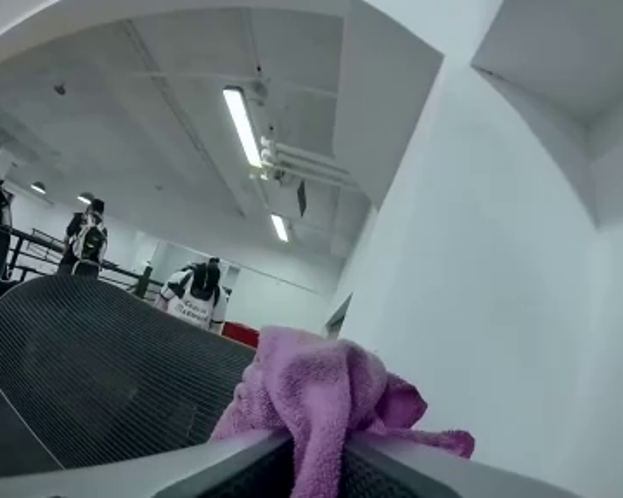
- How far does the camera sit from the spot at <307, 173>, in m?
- 3.120 m.
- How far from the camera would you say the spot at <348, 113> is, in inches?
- 21.6 in.
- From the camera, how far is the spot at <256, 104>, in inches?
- 108.2 in.
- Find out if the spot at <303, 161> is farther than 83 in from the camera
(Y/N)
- Y.
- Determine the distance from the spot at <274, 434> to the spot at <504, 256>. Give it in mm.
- 208 mm.
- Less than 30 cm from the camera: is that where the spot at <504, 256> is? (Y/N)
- Y.
